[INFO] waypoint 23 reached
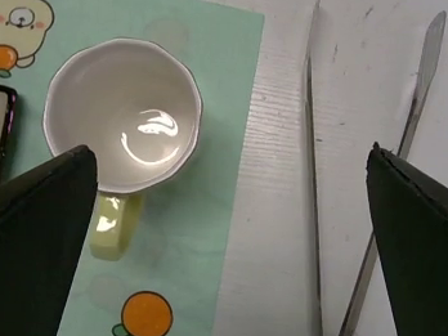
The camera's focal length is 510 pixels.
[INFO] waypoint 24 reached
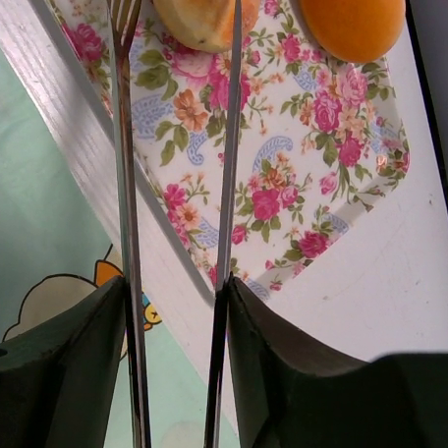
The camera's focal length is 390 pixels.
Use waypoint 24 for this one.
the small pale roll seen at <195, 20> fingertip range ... 14 cm
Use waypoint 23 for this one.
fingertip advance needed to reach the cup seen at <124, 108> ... 9 cm
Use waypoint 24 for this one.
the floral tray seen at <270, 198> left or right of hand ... Right
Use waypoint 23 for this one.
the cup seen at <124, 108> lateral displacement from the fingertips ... 6 cm left
